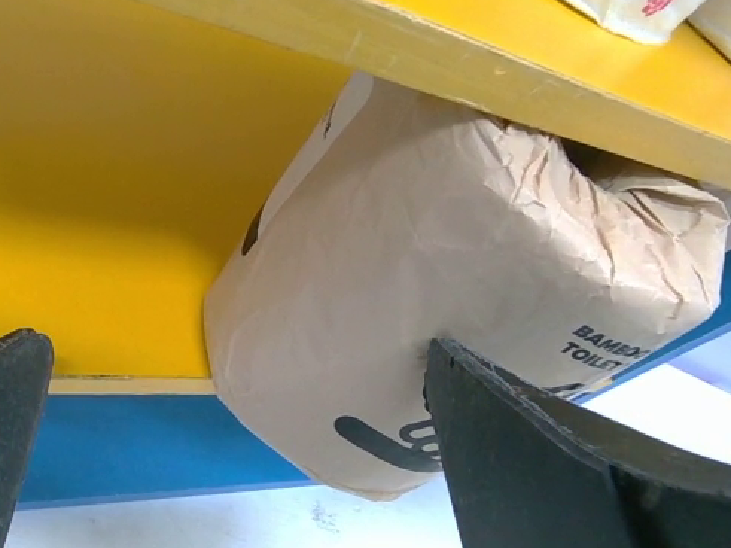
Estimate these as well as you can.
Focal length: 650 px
What depth would a depth sensor at the camera report for the point at (500,443) in centimeters? A rough figure will do. Just the number.
Answer: 11
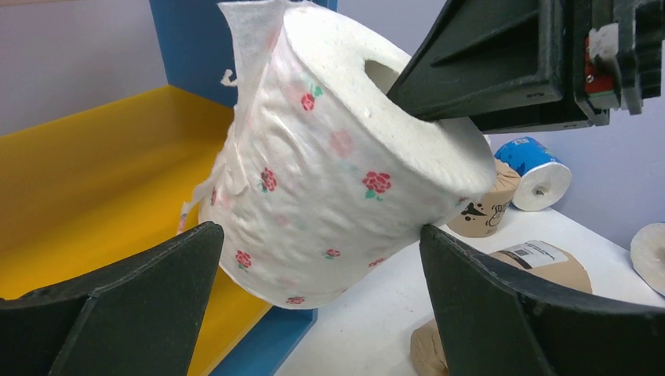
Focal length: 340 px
What depth would a depth sensor at the camera report for the point at (546,169) in centimeters? A rough figure will do. Just the number.
Answer: 60
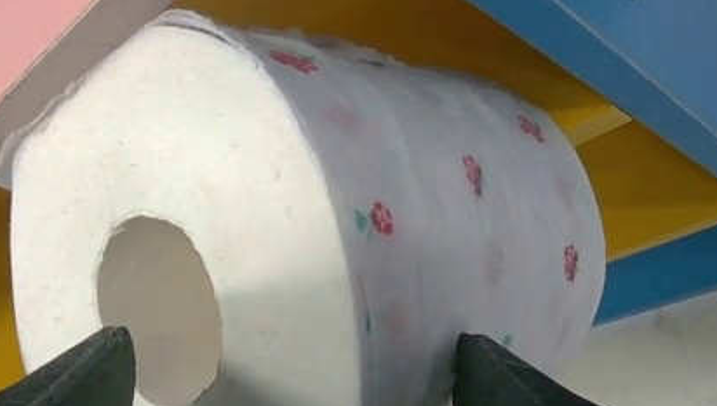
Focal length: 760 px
What depth would a depth sensor at the camera report for the point at (498,86) in centimeters? A rough figure will do. Just the number.
Answer: 23
